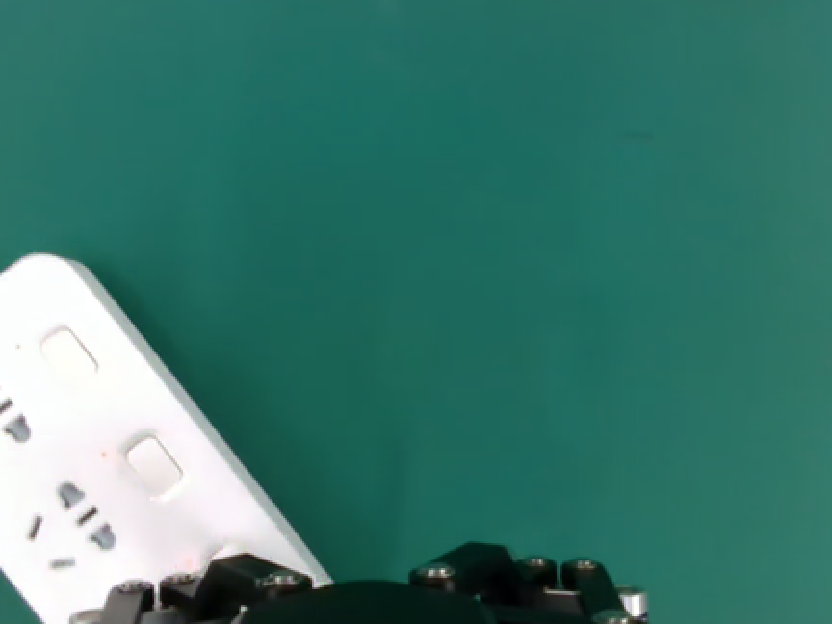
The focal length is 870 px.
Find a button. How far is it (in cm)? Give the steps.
Pixel: (153, 467)
Opposite edges: (136, 443), (170, 487)
Size in the image = √((170 - 136)² + (487 - 443)²) = 56 px
True size ≈ 1.8 cm
Distance from the camera = focal length · true size / size in the image = 870 · 1.8 / 56 = 28.0 cm
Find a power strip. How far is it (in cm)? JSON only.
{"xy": [16, 436], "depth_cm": 27.2}
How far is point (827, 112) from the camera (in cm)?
31.2
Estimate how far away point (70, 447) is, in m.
0.273
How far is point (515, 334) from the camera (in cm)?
30.5
